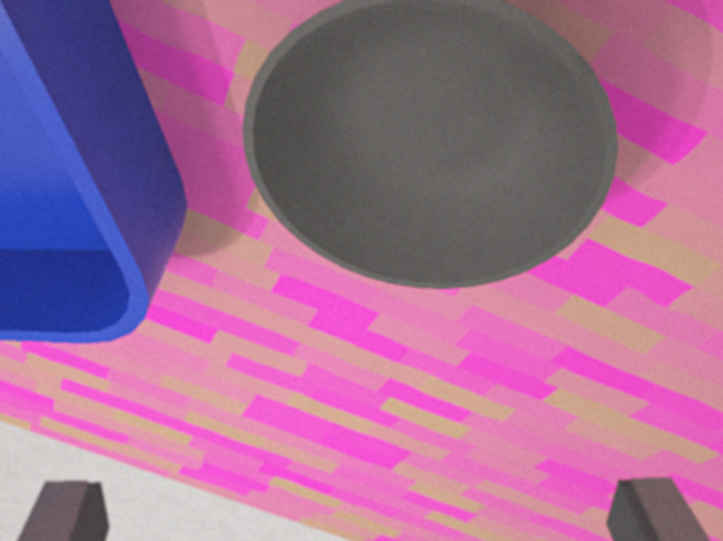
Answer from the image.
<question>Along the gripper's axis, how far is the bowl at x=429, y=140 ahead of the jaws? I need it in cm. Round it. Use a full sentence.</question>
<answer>The approach depth from the fingertips to the bowl at x=429, y=140 is about 13 cm.</answer>
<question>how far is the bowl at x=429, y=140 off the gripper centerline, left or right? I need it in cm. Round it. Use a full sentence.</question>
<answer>The lateral move that lines the hand up with the bowl at x=429, y=140 is 3 cm to the right.</answer>
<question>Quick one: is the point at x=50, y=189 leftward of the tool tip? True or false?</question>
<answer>true</answer>
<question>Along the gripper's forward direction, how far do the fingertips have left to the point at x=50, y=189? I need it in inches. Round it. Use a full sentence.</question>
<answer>Projected onto the approach axis, the distance from the fingertips to the point at x=50, y=189 comes to 7 in.</answer>
